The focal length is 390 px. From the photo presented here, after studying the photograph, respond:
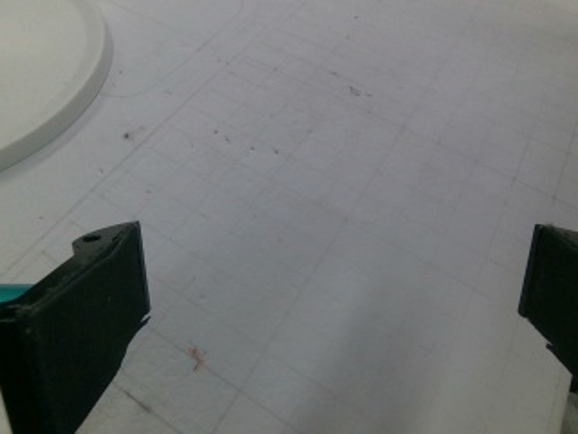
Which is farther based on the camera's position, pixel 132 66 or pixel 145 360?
pixel 132 66

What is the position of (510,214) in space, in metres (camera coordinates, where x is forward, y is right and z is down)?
(0.217, 0.124, -0.002)

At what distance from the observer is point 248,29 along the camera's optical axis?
11.45 inches

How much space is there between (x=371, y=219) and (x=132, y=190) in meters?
0.131

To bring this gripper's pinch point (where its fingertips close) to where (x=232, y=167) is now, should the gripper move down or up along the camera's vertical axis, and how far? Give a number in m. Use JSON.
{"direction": "up", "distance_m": 0.036}

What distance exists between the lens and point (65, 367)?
6.6cm

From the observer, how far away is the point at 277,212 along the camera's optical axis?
21.1 cm

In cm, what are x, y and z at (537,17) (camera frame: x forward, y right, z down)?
(31.7, 20.4, -16.4)

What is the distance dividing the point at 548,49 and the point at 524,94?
62 mm

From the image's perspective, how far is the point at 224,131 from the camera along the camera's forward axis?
0.785 feet

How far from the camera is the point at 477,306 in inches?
7.42

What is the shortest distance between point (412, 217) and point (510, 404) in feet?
0.318

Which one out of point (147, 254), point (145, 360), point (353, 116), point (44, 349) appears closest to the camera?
point (44, 349)

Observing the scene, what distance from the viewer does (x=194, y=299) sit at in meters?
0.185

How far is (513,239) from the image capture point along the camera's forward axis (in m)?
0.209

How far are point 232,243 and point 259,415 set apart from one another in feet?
0.265

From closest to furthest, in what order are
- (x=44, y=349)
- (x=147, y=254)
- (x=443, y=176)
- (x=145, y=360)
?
(x=44, y=349)
(x=145, y=360)
(x=147, y=254)
(x=443, y=176)

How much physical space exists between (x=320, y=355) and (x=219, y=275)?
0.061 metres

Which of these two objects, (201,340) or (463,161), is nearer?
(201,340)

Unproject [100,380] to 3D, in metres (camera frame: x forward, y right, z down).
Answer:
(0.076, -0.036, 0.032)

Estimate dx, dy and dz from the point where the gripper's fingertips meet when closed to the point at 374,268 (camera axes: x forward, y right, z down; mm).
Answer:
(83, 32, 18)

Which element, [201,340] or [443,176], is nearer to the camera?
[201,340]

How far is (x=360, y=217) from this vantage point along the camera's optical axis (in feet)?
0.694

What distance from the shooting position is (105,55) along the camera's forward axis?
26.2 cm

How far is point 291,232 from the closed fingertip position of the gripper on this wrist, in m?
0.092

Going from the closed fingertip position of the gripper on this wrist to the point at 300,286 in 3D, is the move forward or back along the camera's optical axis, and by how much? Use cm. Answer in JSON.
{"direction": "forward", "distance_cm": 7.7}
